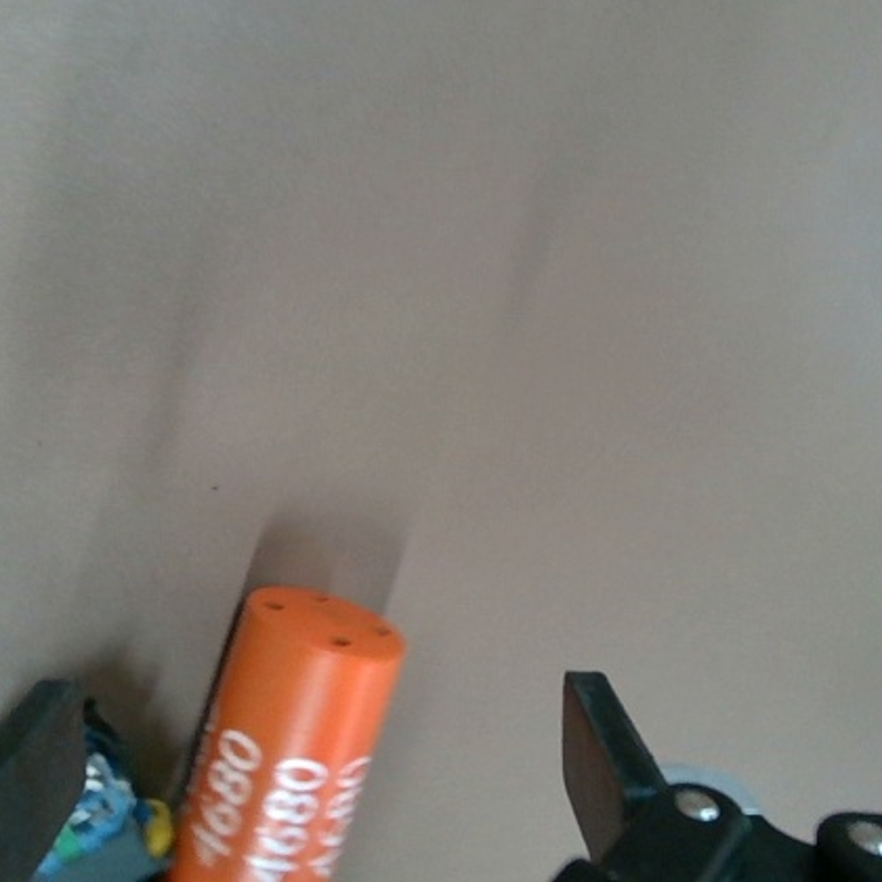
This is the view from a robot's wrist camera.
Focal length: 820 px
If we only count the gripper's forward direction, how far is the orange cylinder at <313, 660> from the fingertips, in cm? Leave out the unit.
3.8
